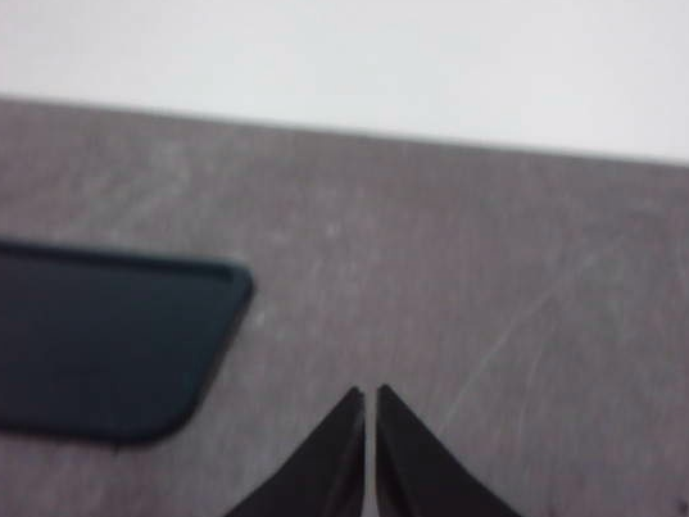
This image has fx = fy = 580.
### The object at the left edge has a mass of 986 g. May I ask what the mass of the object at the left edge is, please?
986 g

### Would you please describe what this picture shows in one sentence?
A black tray with rounded corners lies partly in view on a mottled brownish-grey surface, with a plain white background behind it and dark gripper fingers at the bottom.

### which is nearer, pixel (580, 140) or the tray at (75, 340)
The tray at (75, 340).

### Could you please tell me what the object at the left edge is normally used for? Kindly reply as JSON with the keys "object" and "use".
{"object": "tray", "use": "holding or carrying items"}

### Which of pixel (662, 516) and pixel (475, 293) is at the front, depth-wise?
Pixel (662, 516).

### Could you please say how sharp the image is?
Blurry and soft.

